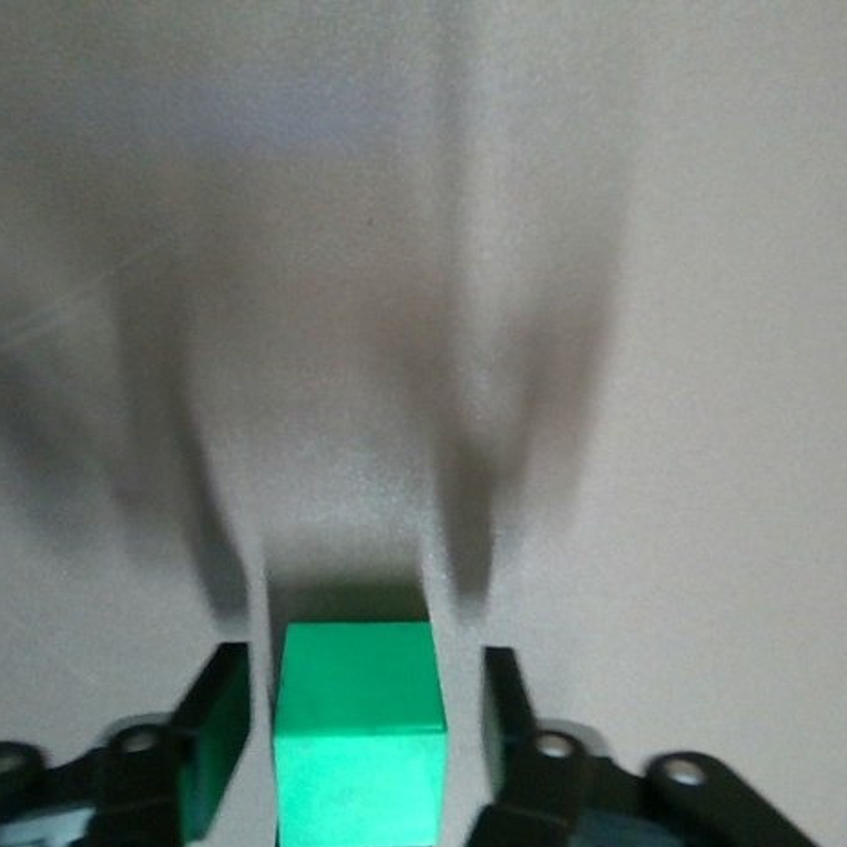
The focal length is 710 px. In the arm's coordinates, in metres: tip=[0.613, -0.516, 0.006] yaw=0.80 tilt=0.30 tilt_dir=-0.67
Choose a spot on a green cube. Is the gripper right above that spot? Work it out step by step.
Green cube: at (361, 733)
Where the gripper would land: (365, 711)
Gap right in the picture ~ 0.001 m
Gap up in the picture ~ 0.023 m (measured parallel to the ground, though from here the point appears below the landing spot)
Picture right, in the arm's axes = (cos(yaw), sin(yaw)) = (cos(0.80), sin(0.80)) = (0.697, 0.717)
Picture up, in the arm's axes = (-sin(yaw), cos(yaw)) = (-0.717, 0.697)
Move = gap right * picture right + gap up * picture up = 0.001 * (0.697, 0.717) + 0.023 * (-0.717, 0.697) = (-0.016, 0.017) m
Goal = tip + move = (0.613, -0.516) + (-0.016, 0.017) = (0.597, -0.499) m
Distance to move = sqrt((-0.016)**2 + 0.017**2) = 0.023 m
Lined up (within 0.02 m)? 0.023 >= 0.02, so no
